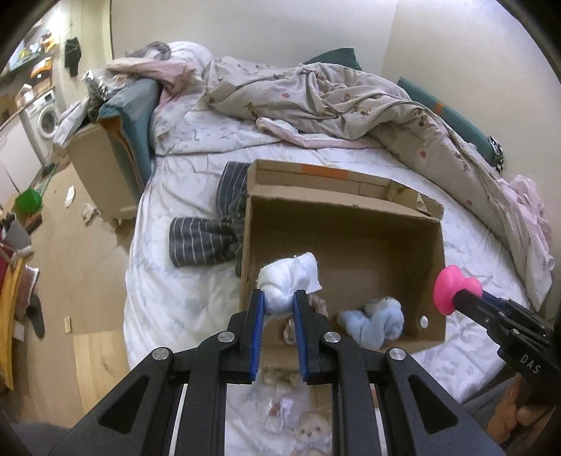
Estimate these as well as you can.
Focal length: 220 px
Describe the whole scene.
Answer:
A black gripper holds a white soft item above an open cardboard box on a bed with a white patterned sheet and rumpled bedding. Soft items lie in the box and on the sheet, and a second gripper at the right holds something bright pink. To the left is a tan floor, with a white front-loading washing machine in the background.
I want to know how far the white soft toy at (289, 276) is from the cardboard box at (350, 224). Tell me briefly.
Answer:
roughly 20.2 cm
What is the direct line distance between the spot at (223, 99) and the bed at (182, 291)? Tell me briefly.
Answer:
Best guess: 67.0 cm.
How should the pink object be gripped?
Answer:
Gently, without squeezing too hard.
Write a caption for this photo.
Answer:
A black gripper holds a white soft item over an open cardboard box on a bed.
is the white soft toy at (289, 276) further away than 8 cm from cam
Answer:
Yes
